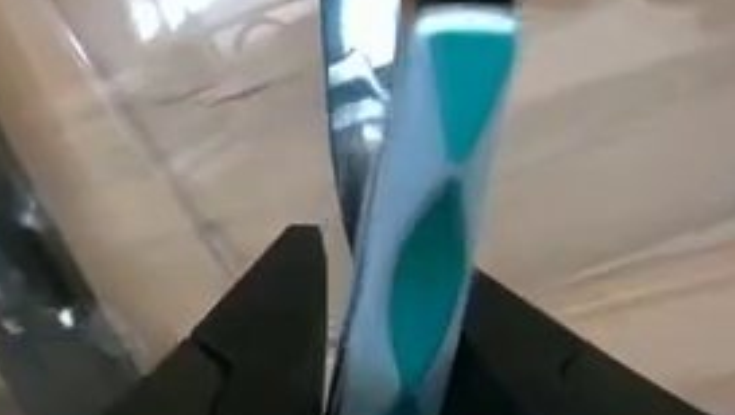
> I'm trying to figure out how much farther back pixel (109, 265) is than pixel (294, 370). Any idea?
13.1 cm
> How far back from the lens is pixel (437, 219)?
6.8 cm
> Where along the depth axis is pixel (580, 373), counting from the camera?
7.3 cm
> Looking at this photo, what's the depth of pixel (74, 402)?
21.8 cm
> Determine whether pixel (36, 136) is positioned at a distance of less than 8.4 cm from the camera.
No
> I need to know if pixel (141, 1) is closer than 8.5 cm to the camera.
No
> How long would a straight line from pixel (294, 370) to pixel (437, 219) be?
1.8 cm
